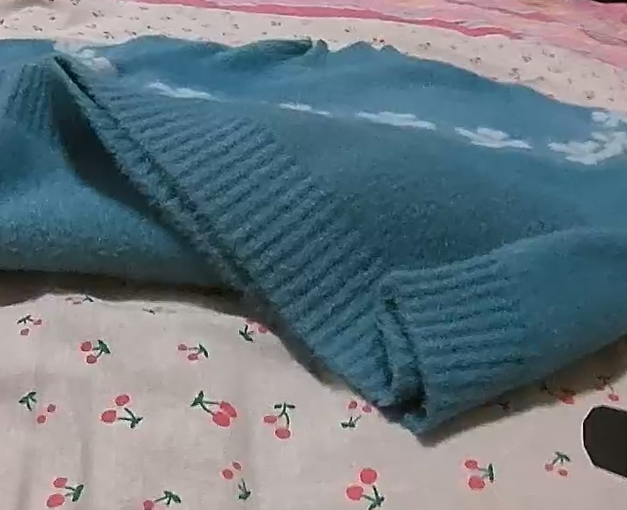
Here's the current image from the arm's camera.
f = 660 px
Is point x=618, y=255 more in the foreground than point x=489, y=491? (Y/N) N.
I'm trying to tell which is farther from the camera, point x=107, y=356 or point x=147, y=78. Tell me briefly. The farther one is point x=147, y=78.
If you measured from the camera, would point x=540, y=180 or point x=145, y=110 be closer? Tell me briefly. Point x=145, y=110 is in front.
what is distance of point x=125, y=377 to the camera
Tell me briefly. Around 0.25 m.
